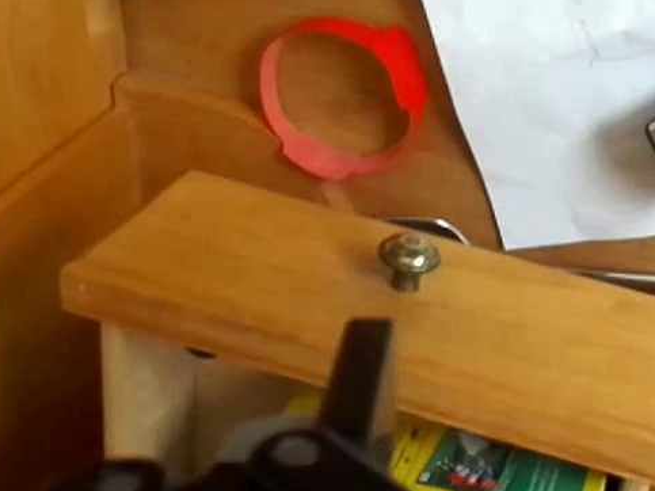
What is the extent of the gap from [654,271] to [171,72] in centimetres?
28.3

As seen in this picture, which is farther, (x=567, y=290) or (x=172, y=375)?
(x=172, y=375)

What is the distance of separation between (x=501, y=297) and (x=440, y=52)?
18.1 centimetres

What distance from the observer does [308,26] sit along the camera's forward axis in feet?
1.626

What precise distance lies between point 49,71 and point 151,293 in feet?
0.703

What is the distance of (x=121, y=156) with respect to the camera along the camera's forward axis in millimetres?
570

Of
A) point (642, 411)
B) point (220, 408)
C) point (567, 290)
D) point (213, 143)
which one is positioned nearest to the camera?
point (642, 411)

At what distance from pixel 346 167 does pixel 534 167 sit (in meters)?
0.101

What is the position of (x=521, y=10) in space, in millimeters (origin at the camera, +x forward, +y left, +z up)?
(456, -90, 110)

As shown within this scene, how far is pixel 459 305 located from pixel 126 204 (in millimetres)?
297

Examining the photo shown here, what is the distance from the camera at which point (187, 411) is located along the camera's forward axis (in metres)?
0.430

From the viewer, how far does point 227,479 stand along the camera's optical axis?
120mm

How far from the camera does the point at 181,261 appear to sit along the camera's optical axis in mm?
347

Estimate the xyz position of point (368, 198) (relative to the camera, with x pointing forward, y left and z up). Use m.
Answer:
(0.555, -0.023, 0.026)

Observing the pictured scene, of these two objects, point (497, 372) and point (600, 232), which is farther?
point (600, 232)

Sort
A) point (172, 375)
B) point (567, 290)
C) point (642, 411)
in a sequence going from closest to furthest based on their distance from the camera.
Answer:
point (642, 411), point (567, 290), point (172, 375)

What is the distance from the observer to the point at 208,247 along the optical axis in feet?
1.165

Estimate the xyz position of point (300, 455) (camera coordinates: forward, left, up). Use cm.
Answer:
(11.6, 0.3, -2.4)

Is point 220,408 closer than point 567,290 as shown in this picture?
No

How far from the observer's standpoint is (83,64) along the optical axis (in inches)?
20.85

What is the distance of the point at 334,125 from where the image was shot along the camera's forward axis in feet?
1.768

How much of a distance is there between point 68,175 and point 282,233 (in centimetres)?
20.2

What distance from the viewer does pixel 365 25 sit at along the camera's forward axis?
0.493 m
